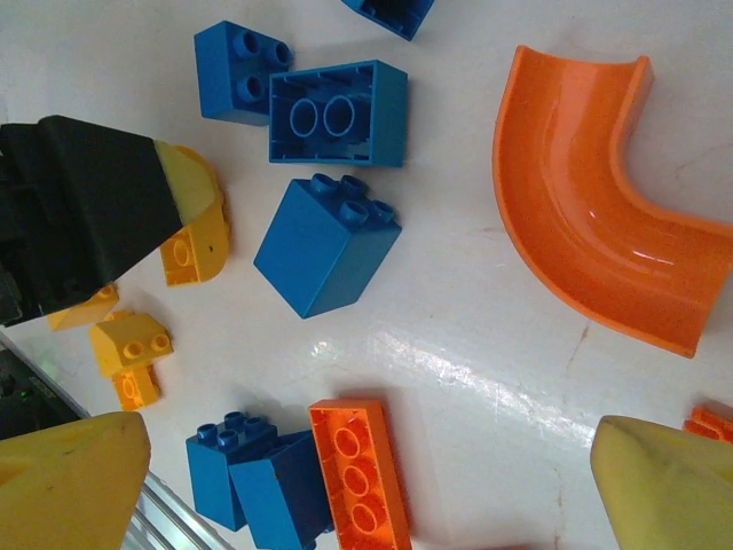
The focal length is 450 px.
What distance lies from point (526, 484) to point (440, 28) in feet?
0.511

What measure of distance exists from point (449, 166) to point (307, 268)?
5.9 cm

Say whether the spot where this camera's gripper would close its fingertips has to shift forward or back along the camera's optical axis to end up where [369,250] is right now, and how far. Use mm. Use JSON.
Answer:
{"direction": "forward", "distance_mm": 64}

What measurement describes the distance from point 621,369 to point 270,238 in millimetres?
121

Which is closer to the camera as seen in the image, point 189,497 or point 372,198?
point 372,198

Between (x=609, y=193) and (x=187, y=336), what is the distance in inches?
8.99

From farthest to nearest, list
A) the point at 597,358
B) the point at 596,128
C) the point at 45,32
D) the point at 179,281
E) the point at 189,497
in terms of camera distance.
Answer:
1. the point at 45,32
2. the point at 189,497
3. the point at 179,281
4. the point at 597,358
5. the point at 596,128

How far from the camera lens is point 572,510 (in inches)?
5.68

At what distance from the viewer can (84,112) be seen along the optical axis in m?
0.297

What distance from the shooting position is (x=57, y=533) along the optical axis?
0.069m

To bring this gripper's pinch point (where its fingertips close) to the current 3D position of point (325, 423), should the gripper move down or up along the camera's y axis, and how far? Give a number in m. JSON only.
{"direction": "down", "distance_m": 0.029}

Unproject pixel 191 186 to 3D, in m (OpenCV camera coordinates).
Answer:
(-0.073, -0.037, 0.189)

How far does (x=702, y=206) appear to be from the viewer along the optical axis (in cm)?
11.4

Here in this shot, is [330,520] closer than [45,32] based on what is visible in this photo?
Yes

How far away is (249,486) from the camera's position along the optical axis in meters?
0.193

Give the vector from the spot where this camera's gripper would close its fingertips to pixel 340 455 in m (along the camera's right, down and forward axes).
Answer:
(-0.011, 0.042, 0.094)

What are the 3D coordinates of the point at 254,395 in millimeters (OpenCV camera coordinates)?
(-56, 62, 232)

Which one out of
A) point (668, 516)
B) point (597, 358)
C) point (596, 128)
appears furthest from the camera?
point (597, 358)

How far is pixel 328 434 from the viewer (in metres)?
0.191

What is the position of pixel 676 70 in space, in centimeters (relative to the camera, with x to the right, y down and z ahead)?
(7.9, -5.2, 11.3)

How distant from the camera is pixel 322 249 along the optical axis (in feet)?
0.491

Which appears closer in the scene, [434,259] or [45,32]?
[434,259]

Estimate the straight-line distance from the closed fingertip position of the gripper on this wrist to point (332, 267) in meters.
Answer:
0.066

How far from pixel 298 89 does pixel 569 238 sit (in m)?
0.108

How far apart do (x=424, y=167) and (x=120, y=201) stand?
4.36 inches

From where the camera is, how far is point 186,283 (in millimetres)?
219

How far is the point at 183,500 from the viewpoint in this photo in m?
0.292
